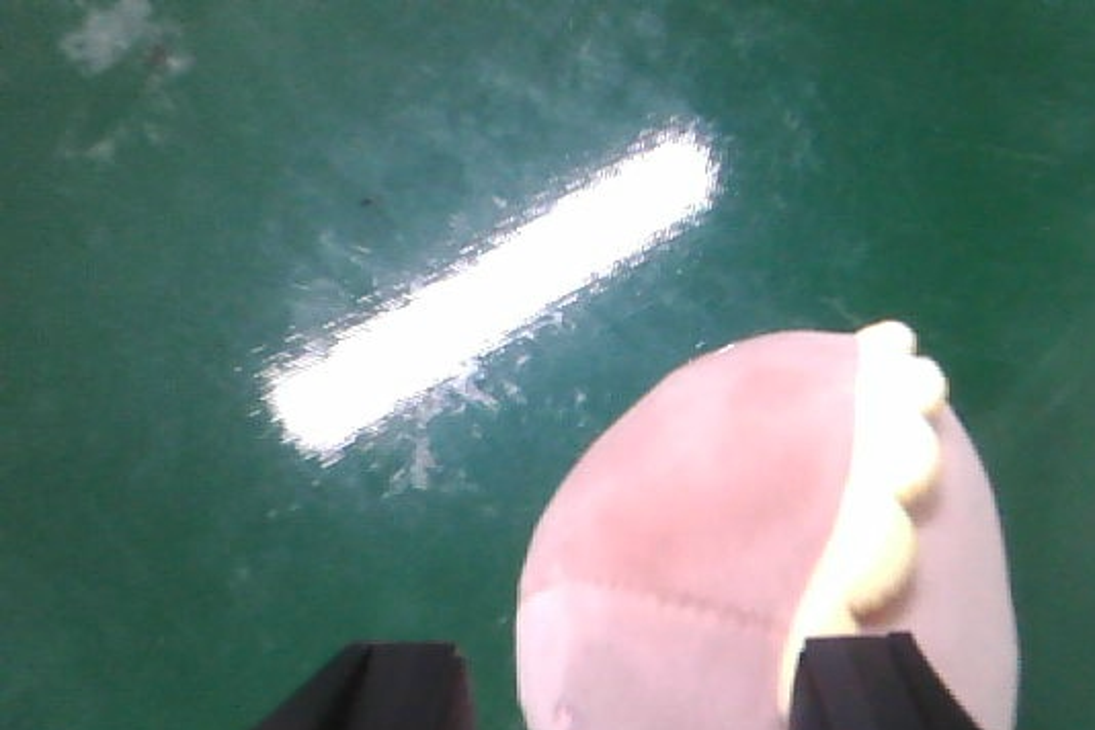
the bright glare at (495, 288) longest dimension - 12.0 cm
